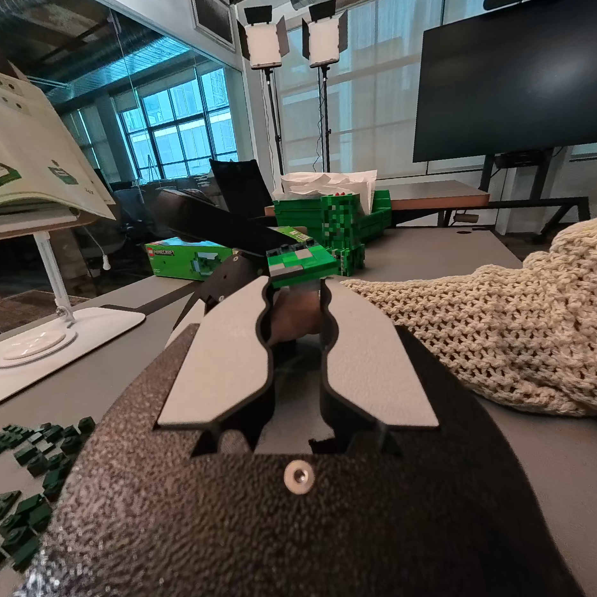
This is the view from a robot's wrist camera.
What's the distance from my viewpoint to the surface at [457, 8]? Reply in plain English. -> The distance between the lens and the surface at [457, 8] is 292 centimeters.
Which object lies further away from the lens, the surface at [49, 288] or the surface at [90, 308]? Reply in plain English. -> Out of the surface at [49, 288] and the surface at [90, 308], the one further from the camera is the surface at [49, 288].
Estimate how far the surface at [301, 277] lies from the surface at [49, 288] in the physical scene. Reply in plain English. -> The 3D distance between the surface at [49, 288] and the surface at [301, 277] comes to 397 centimeters.
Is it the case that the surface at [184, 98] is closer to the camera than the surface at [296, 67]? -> Nope
